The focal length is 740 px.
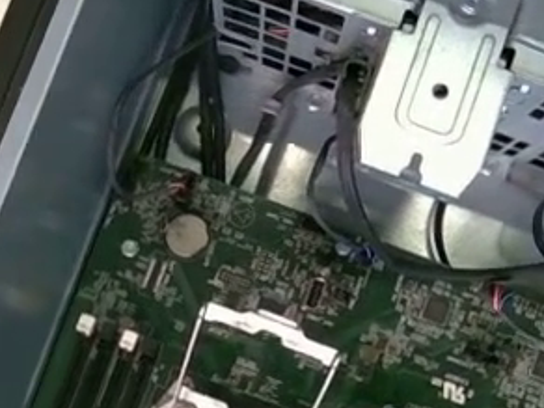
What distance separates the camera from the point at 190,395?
12.90 inches

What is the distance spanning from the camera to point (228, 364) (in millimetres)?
341

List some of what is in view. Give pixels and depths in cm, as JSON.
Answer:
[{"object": "motherboard", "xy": [451, 377], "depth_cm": 34.3}]

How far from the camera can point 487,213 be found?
37.3 centimetres

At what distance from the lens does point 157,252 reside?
34.9 cm

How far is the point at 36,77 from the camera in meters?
0.207

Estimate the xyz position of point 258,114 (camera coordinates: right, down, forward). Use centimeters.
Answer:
(-0.7, -4.4, 38.0)

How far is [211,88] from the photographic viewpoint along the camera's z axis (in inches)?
14.63

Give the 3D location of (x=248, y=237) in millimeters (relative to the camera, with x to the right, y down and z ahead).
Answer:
(-11, 16, 353)

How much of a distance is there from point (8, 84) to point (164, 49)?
162 mm

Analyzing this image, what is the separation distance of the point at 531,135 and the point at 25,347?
0.238 meters

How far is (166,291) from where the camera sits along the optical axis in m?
0.346

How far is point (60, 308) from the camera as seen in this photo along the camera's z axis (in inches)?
13.17

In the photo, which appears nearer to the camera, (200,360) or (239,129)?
(200,360)

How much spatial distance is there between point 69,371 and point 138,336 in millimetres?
40

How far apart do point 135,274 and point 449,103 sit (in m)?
0.162

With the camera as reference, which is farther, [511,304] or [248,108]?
[248,108]

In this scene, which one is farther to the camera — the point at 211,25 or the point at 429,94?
the point at 211,25
